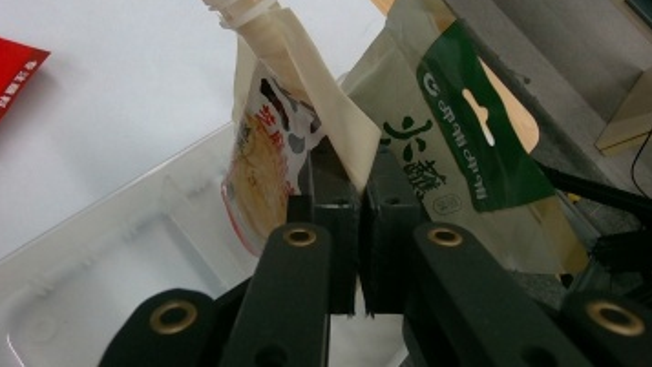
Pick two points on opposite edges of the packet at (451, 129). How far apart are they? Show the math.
Real size ≈ 12.8 cm
Edge pixels: (384, 29), (548, 272)
Size in pixels = √((548 - 384)² + (272 - 29)²) = 293 px
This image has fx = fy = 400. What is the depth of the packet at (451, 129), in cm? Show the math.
Depth = focal length · real size / size in pixels = 400 · 12.8 / 293 = 17.5 cm
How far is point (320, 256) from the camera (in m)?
0.07
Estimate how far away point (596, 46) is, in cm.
155.3
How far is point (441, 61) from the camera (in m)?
0.16
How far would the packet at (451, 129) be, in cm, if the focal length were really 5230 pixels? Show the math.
Depth = focal length · real size / size in pixels = 5230 · 12.8 / 293 = 228.5 cm
